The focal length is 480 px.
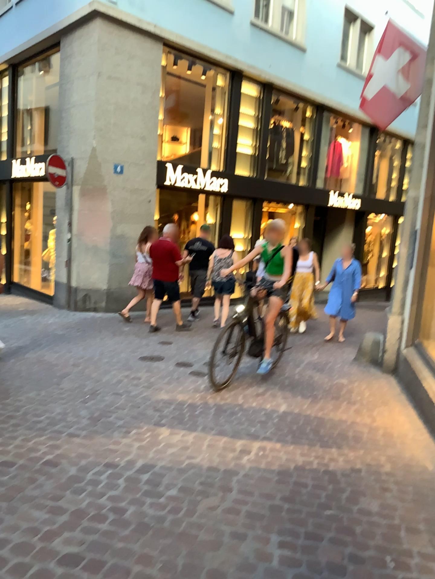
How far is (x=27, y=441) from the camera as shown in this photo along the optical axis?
313cm

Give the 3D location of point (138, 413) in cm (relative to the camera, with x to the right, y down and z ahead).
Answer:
(-62, 104, 382)

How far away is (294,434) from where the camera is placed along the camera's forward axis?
3674mm

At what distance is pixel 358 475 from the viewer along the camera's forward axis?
3035mm

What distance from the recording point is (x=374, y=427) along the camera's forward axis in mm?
3963

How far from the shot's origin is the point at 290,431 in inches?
146

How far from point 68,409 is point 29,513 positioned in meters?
1.47

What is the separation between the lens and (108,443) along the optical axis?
3.21 m

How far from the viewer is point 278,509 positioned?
2545 millimetres

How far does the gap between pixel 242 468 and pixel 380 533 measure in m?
0.91

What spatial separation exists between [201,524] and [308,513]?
22.9 inches

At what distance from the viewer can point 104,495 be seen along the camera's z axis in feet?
8.32

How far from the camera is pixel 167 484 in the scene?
2717mm

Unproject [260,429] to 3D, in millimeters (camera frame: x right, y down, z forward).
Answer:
(338, 1131, 3713)

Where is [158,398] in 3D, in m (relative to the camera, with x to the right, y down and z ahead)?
(-0.51, 1.02, 4.27)
